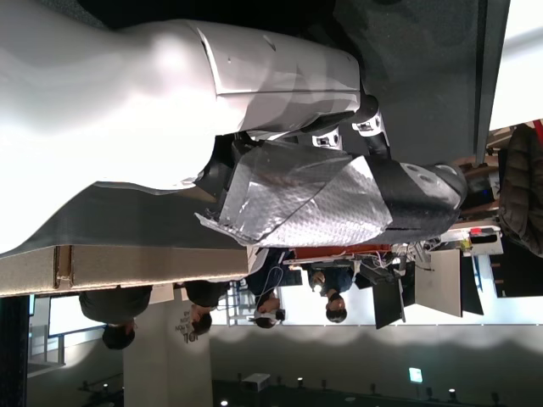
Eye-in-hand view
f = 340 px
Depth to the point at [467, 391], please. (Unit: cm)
338.0 cm

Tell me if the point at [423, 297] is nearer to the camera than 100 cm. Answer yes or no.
no

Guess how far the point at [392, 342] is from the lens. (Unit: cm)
366.6 cm

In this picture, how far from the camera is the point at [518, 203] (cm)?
152.5 cm

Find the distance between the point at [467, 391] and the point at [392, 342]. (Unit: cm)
80.5 cm

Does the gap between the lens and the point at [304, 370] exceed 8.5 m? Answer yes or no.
no

